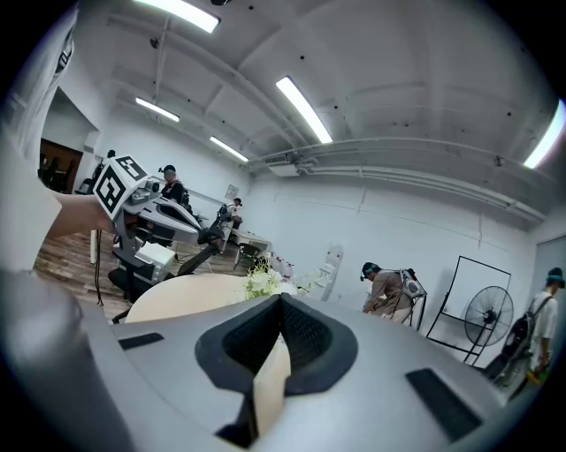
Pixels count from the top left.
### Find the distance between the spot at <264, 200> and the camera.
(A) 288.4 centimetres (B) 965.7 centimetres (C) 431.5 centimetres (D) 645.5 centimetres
(C)

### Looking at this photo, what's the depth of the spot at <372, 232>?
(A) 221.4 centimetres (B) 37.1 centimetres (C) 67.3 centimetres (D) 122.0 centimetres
(A)

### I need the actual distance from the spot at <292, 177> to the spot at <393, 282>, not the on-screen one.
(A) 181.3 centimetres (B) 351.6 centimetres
(B)

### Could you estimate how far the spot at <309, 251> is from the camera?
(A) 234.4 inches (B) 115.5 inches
(B)

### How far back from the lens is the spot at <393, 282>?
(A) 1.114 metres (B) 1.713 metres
(A)

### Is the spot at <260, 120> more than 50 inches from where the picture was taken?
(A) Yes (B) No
(A)

